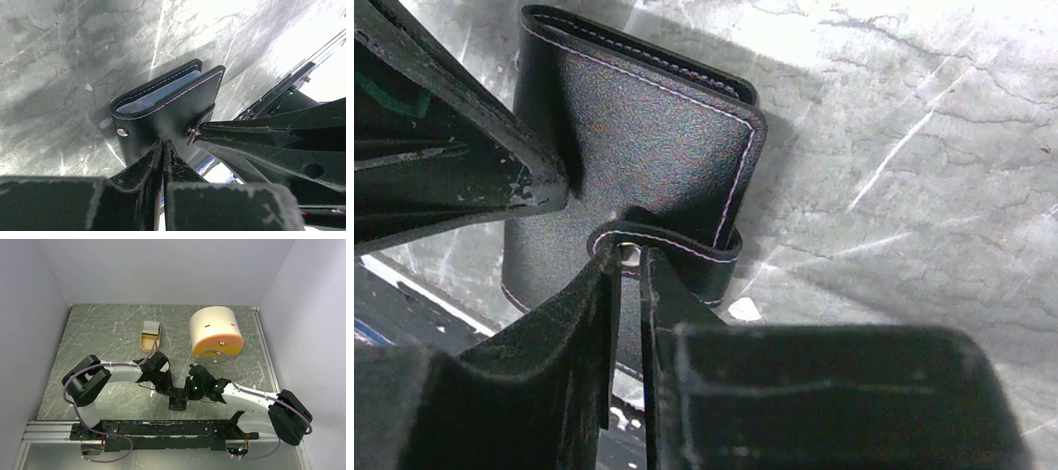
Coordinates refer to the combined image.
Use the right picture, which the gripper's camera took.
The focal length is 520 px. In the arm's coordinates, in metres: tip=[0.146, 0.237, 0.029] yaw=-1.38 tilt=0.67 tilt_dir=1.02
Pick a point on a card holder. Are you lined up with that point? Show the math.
Card holder: at (650, 140)
Spot straight below the gripper: (669, 224)
Error right in the image ≈ 0.004 m
Error up in the image ≈ 0.035 m
Image right, in the arm's axes = (cos(yaw), sin(yaw)) = (cos(-1.38), sin(-1.38)) = (0.190, -0.982)
Image up, in the arm's axes = (-sin(yaw), cos(yaw)) = (0.982, 0.190)
Move = error right × image right + error up × image up = 0.004 × (0.190, -0.982) + 0.035 × (0.982, 0.190) = (0.035, 0.003) m
Goal = tip + move = (0.146, 0.237) + (0.035, 0.003) = (0.181, 0.240) m
Length of the move = √(0.035² + 0.003²) = 0.035 m
Lined up (within 0.02 m)? 0.035 ≥ 0.02, so no
